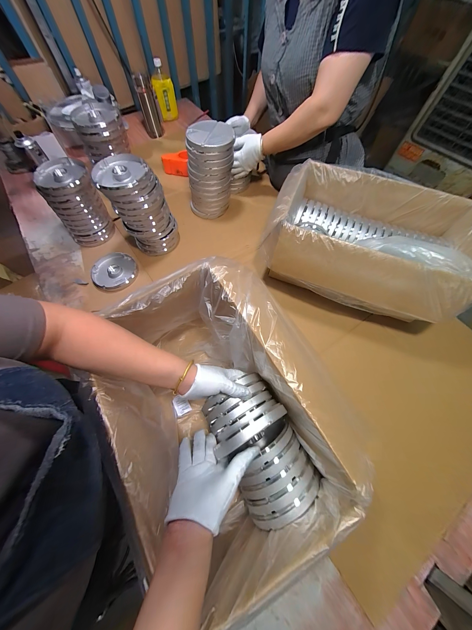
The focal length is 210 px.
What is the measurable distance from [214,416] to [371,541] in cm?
36.3

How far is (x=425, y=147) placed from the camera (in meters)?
1.260

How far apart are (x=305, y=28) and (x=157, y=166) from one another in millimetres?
635

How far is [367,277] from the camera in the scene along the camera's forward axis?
0.464 metres

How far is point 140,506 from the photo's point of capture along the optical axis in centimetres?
26.5

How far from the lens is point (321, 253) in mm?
463

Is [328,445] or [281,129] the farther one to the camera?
[281,129]

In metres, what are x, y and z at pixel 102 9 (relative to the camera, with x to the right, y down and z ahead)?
(-0.443, -1.012, 0.683)

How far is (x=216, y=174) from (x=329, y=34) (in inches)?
14.45

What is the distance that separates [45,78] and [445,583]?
182.2 centimetres

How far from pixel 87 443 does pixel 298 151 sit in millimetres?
876

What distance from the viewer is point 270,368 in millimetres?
340

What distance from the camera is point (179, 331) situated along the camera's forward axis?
1.763ft

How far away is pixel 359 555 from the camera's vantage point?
375 millimetres

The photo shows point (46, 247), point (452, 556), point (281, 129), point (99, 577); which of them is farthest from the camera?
point (46, 247)

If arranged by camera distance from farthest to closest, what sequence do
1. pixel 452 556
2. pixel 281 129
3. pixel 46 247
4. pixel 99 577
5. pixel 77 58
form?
pixel 77 58
pixel 46 247
pixel 281 129
pixel 452 556
pixel 99 577

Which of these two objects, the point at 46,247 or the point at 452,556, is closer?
the point at 452,556

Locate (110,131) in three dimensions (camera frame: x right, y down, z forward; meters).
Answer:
(-0.362, -0.527, 0.592)

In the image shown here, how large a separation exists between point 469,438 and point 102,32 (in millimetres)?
1682

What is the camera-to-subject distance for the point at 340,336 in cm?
57.4

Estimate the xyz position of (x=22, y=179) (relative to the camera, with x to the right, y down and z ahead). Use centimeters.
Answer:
(-84.4, -53.5, 81.4)

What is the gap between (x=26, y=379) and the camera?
0.205 m

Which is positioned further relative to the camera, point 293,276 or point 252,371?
point 293,276
